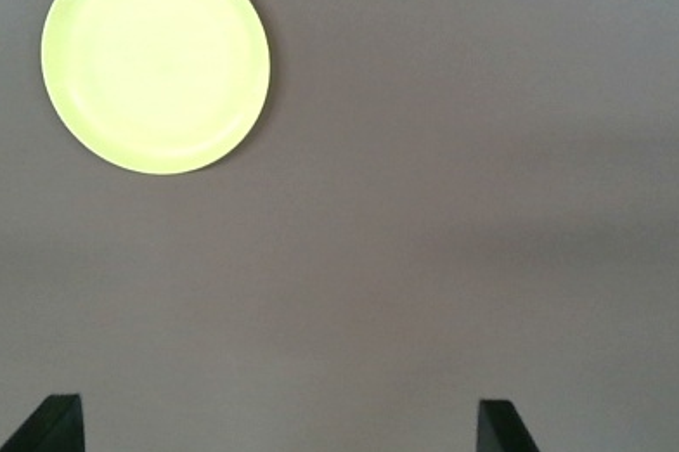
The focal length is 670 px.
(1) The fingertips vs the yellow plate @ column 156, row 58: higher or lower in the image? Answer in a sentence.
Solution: The fingertips are lower in the image.
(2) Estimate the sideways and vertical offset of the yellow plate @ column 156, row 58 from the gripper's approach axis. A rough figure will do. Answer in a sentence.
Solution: The alignment correction needed for the yellow plate @ column 156, row 58 in the gripper's frame is 13 centimetres to the left and 11 centimetres up.
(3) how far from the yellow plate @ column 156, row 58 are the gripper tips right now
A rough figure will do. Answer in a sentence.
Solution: The distance separating the yellow plate from the fingertips is 44 centimetres.
